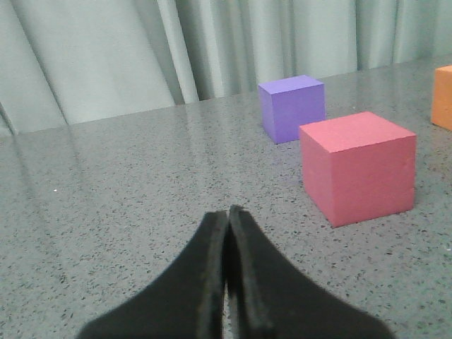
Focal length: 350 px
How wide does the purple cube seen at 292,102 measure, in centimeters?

I'd say 7.4 cm.

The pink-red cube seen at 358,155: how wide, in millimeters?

Somewhere near 84 mm.

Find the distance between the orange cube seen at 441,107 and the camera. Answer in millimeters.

Depth: 361 mm.

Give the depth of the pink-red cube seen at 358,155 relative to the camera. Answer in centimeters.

About 22.5 cm.

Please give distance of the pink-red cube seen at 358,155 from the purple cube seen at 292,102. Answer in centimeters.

Straight line: 16.6 cm.

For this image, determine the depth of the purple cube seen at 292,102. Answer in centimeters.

The depth is 38.1 cm.

